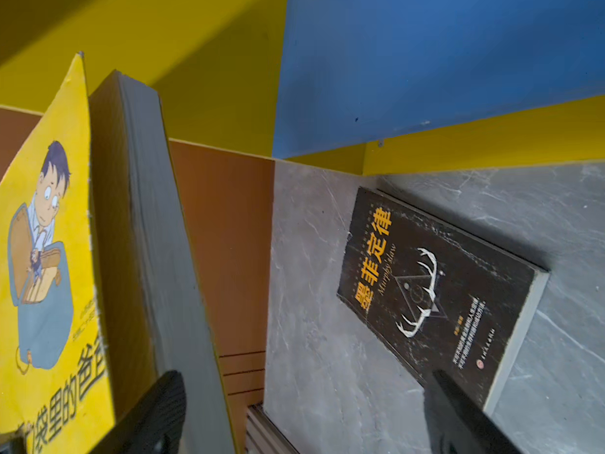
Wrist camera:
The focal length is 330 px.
Direction to move the gripper sideways, away from the black book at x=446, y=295: left.
The vertical direction in the image that takes the gripper toward the yellow cover at x=55, y=393 is down.
versus the yellow cover at x=55, y=393, the black book in camera depth: farther
With the black book as the reference, the yellow cover at x=55, y=393 lies to the left in the picture.
